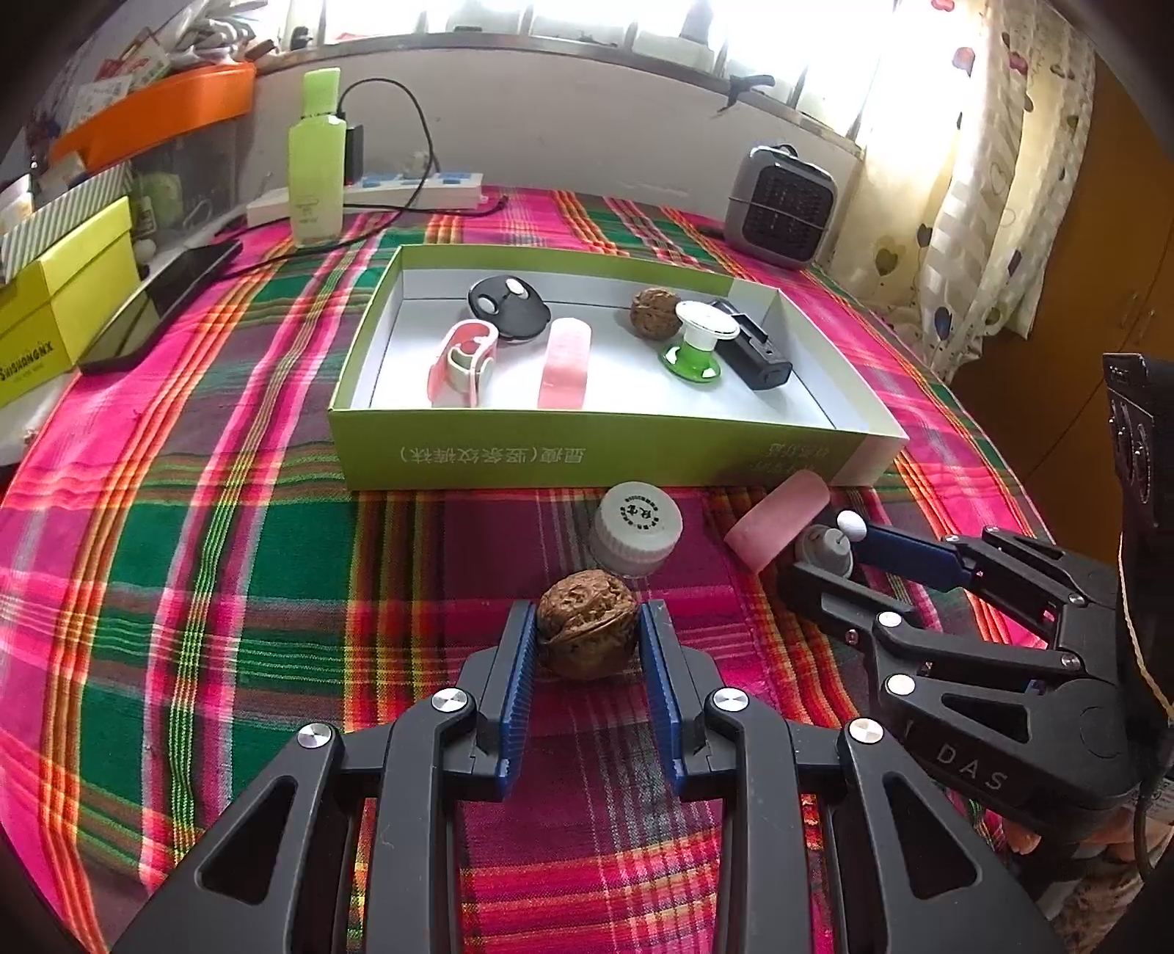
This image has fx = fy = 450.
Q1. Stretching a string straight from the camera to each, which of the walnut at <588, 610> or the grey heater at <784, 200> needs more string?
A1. the grey heater

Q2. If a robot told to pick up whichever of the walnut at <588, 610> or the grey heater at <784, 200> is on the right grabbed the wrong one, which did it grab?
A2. the walnut

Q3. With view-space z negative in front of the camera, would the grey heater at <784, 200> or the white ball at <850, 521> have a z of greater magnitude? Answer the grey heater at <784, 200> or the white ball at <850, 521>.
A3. the grey heater

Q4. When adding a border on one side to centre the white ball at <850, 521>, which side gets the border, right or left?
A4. right

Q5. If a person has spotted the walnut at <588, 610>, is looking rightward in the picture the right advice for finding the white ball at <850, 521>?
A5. yes

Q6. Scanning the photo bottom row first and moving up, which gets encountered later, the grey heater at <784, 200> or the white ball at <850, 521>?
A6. the grey heater

